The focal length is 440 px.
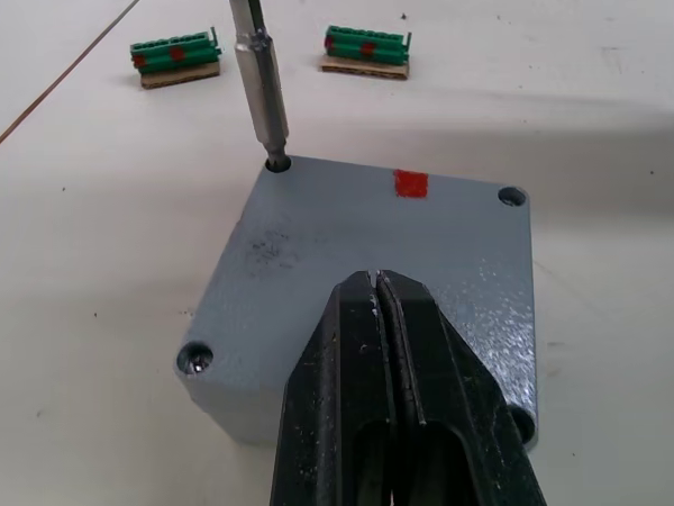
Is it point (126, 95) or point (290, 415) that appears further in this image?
point (126, 95)

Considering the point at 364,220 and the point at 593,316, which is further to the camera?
the point at 593,316

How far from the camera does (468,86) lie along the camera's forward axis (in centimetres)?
24.6

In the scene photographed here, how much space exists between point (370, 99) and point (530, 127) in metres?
0.084

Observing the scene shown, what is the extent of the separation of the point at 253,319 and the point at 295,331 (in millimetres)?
10

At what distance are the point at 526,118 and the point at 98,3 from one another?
29.4cm

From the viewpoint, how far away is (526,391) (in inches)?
3.50

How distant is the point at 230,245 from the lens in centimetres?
11.2

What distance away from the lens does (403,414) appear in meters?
0.062

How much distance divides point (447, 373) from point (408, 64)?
228 millimetres

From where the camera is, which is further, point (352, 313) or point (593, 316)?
point (593, 316)

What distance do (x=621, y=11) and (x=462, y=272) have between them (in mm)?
305

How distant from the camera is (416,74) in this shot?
0.252m

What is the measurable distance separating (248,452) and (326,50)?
0.216 meters

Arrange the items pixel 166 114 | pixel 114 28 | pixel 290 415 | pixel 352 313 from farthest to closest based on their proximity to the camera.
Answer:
1. pixel 114 28
2. pixel 166 114
3. pixel 352 313
4. pixel 290 415

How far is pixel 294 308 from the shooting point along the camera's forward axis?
101 millimetres

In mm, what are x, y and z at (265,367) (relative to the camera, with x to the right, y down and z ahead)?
(-15, 24, 93)

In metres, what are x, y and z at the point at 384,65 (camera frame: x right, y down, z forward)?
(0.027, -0.107, 0.251)

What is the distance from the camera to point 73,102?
0.771ft

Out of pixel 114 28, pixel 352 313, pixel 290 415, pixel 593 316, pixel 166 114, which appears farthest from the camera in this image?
pixel 114 28

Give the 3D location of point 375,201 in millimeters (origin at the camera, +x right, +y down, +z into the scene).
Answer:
(10, -14, 120)

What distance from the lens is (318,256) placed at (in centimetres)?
11.0

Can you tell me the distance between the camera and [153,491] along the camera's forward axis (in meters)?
0.125
